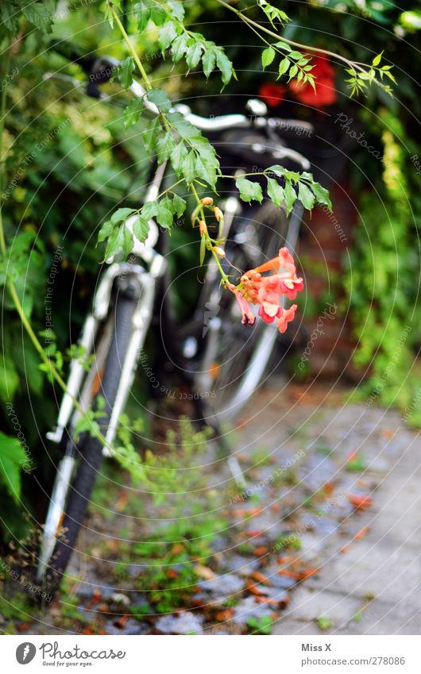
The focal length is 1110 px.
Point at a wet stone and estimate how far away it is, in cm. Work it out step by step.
Location: (180, 624)
Opposite edges: (155, 625), (202, 623)
Apparent size = √((202 - 155)² + (625 - 623)²) = 47 px
Real size ≈ 9.2 cm
Distance = focal length · real size / apparent size = 1110 · 9.2 / 47 = 217.3 cm
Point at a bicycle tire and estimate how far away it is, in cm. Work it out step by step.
Location: (91, 445)
Opposite edges: (51, 593), (132, 298)
Apparent size = √((132 - 51)² + (593 - 298)²) = 306 px
Real size ≈ 61.0 cm
Distance = focal length · real size / apparent size = 1110 · 61.0 / 306 = 221.3 cm
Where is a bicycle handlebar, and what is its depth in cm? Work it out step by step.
Location: (202, 124)
Opposite edges: (52, 45), (307, 159)
Apparent size = √((307 - 52)² + (159 - 45)²) = 279 px
Real size ≈ 57.1 cm
Distance = focal length · real size / apparent size = 1110 · 57.1 / 279 = 227.2 cm
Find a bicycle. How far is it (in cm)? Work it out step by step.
Location: (135, 318)
Opposite edges: (52, 588), (258, 104)
Apparent size = √((258 - 52)² + (588 - 104)²) = 526 px
Real size ≈ 111.5 cm
Distance = focal length · real size / apparent size = 1110 · 111.5 / 526 = 235.3 cm
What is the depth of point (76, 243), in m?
2.444
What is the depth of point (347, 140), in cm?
293.8
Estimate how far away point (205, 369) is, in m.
2.799
